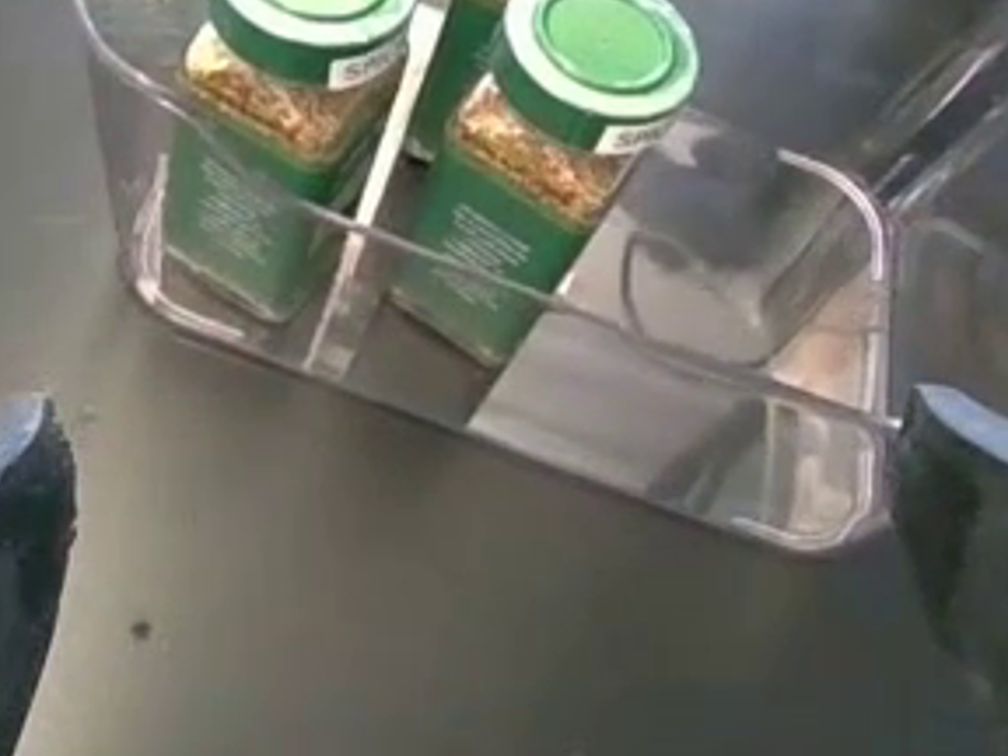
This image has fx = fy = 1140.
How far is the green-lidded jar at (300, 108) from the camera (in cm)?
25.3
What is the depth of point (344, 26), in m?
0.23
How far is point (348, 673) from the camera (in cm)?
27.4
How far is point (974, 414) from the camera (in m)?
0.10
